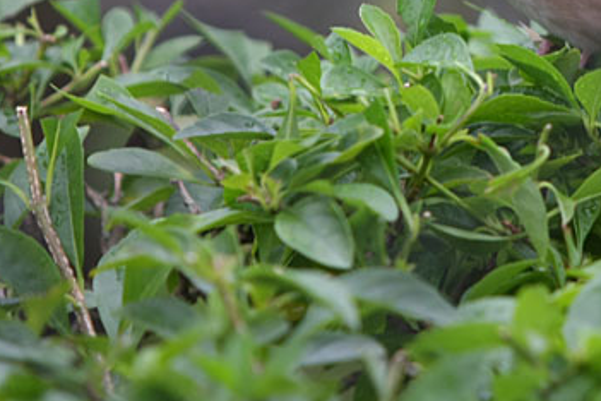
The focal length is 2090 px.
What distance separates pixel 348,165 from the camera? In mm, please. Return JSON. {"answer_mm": 703}
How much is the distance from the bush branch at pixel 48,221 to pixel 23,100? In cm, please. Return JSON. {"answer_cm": 13}
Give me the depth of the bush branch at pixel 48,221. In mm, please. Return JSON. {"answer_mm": 733}
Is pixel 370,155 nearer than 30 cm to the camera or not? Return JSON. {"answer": false}
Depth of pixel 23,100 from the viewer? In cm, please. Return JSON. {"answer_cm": 85}
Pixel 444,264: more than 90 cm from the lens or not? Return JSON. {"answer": false}
